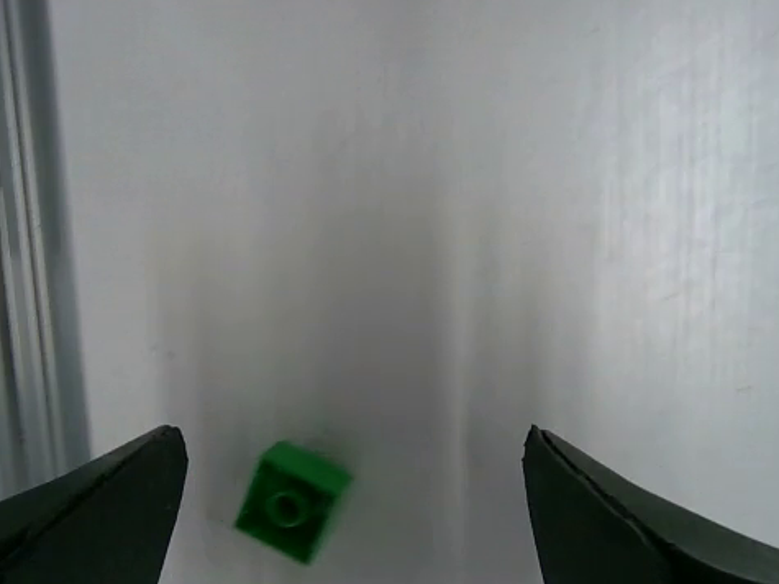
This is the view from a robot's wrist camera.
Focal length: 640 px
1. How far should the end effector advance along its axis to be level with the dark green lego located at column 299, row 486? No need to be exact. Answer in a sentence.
The approach-axis offset between the TCP and the dark green lego located at column 299, row 486 is 0.03 metres.
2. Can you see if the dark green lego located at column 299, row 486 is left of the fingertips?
yes
